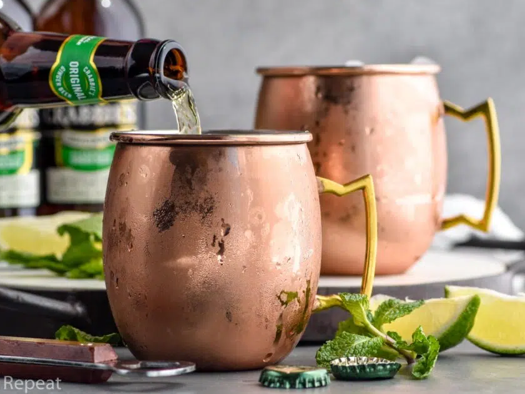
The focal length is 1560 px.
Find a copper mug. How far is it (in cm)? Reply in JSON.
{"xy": [218, 244], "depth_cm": 64.3}
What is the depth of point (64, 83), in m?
0.77
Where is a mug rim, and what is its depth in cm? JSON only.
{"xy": [211, 137], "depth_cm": 64.5}
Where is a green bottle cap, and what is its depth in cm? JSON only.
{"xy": [363, 368], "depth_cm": 66.0}
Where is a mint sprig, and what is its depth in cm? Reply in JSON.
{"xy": [375, 339], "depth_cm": 67.9}
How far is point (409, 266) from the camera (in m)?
0.82
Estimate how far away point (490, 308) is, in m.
0.72
